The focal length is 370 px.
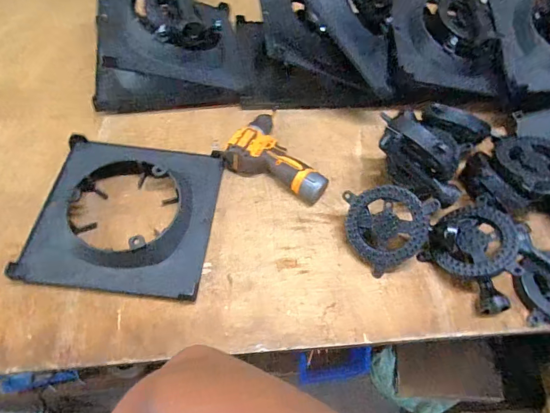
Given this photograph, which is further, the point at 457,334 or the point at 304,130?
the point at 304,130

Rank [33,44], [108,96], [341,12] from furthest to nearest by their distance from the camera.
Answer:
1. [33,44]
2. [108,96]
3. [341,12]

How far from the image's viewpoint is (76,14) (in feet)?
2.975

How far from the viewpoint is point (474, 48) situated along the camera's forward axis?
0.765 meters

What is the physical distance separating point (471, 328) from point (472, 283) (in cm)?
7.8

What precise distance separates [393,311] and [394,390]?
2.073ft

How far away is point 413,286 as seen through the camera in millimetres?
630

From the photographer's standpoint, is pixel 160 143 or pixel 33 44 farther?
pixel 33 44

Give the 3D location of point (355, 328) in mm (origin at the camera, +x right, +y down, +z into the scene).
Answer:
(132, 200, 581)

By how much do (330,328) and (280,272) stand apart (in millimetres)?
126

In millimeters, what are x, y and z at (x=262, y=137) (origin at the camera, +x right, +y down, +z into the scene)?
(-23, -133, 731)

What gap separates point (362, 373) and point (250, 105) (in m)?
0.822

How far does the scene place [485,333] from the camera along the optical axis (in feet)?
1.922

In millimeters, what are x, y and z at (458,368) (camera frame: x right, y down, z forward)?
(584, 515, 1114)

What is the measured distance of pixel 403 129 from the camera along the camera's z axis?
621 millimetres

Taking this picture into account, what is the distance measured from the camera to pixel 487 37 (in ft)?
2.455

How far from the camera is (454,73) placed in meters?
0.796

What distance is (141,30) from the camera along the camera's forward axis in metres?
0.718

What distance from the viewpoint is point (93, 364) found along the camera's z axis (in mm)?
532

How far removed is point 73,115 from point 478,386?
4.321 feet

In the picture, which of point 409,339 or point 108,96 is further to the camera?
point 108,96

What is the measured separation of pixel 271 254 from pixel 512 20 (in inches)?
29.49

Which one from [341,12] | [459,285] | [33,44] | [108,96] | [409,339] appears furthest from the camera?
[33,44]
